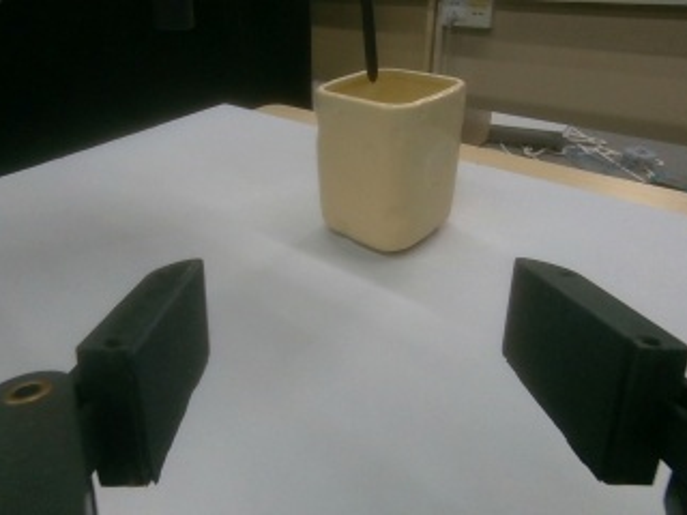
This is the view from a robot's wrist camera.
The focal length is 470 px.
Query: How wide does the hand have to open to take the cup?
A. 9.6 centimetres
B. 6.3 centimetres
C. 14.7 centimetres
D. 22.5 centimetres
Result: A. 9.6 centimetres
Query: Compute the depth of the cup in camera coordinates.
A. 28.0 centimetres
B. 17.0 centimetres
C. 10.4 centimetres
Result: A. 28.0 centimetres
